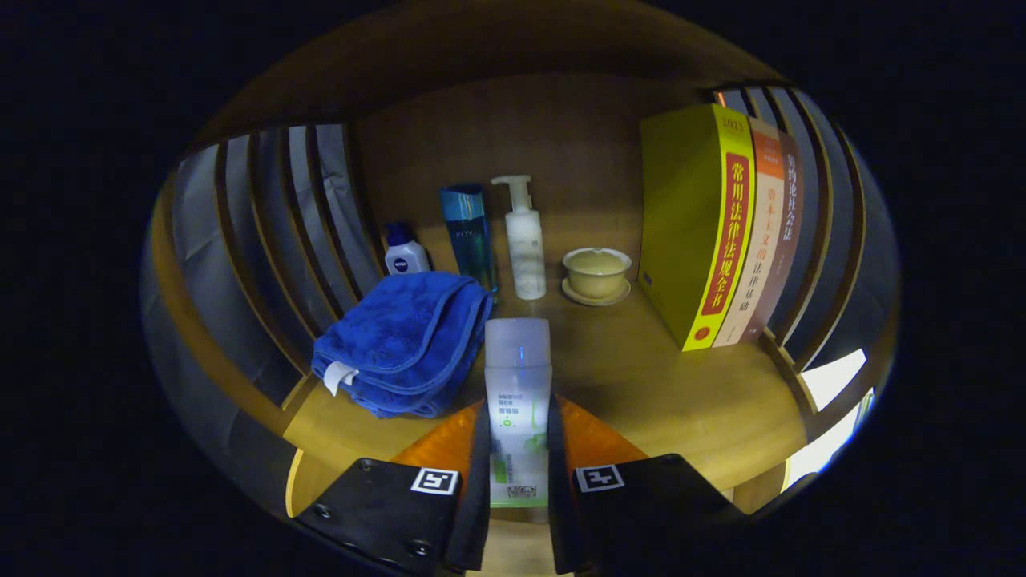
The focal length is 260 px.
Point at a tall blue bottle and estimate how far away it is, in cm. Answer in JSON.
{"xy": [469, 236], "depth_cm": 29.7}
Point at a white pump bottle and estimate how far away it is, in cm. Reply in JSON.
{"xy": [524, 241], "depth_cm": 31.2}
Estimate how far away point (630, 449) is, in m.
0.078
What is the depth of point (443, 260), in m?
0.390
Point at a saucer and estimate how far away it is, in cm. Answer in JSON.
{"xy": [596, 302], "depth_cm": 31.6}
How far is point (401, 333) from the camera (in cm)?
21.0
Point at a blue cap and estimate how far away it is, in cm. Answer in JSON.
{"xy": [400, 232], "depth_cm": 33.1}
